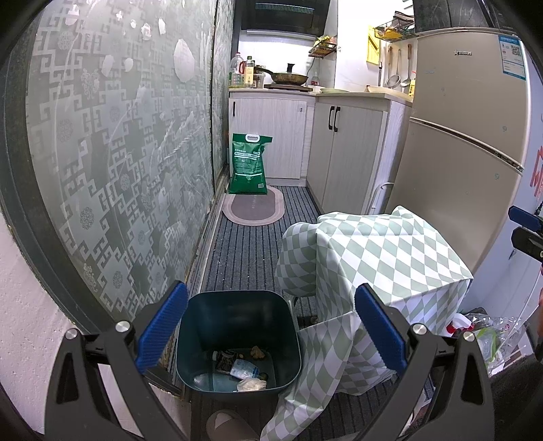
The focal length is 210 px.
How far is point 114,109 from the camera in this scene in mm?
216

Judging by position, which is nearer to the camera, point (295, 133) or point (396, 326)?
point (396, 326)

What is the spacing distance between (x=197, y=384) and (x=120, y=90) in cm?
61.6

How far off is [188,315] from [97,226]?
0.267 meters

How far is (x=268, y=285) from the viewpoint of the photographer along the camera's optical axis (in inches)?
31.81

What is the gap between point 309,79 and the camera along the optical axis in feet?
4.974

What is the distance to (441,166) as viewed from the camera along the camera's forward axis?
0.379 m

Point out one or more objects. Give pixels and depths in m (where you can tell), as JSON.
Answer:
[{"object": "green sack", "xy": [250, 165], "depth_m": 1.373}, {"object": "crumpled white wad", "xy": [251, 383], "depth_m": 0.447}, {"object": "range hood", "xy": [285, 16]}, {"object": "spray bottle", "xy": [456, 324]}, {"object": "striped floor mat", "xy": [247, 251], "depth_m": 0.966}, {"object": "green-and-white checked cloth", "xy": [373, 265], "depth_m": 0.282}]

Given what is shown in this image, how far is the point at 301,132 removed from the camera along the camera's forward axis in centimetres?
136.8

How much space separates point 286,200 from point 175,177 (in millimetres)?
956

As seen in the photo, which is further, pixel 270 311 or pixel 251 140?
pixel 251 140

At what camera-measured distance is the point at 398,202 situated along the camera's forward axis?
1.937 ft

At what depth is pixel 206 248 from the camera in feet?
2.786

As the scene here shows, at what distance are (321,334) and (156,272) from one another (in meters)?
0.367

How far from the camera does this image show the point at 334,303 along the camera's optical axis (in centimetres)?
29.2

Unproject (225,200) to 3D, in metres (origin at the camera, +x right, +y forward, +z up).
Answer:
(-0.289, 1.334, 0.158)

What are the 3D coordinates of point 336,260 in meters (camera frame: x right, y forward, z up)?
(0.094, 0.279, -0.050)

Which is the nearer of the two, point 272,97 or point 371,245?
point 371,245
